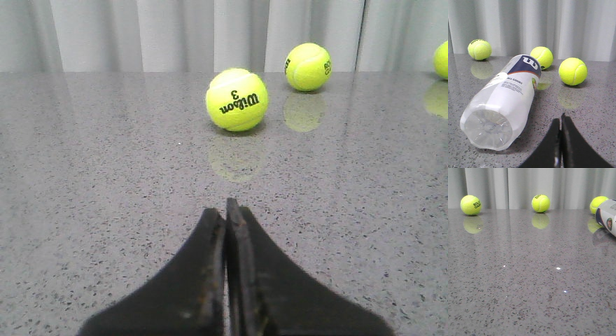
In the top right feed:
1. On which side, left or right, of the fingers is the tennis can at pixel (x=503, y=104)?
left
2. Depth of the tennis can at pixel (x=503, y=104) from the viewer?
around 8.0 inches
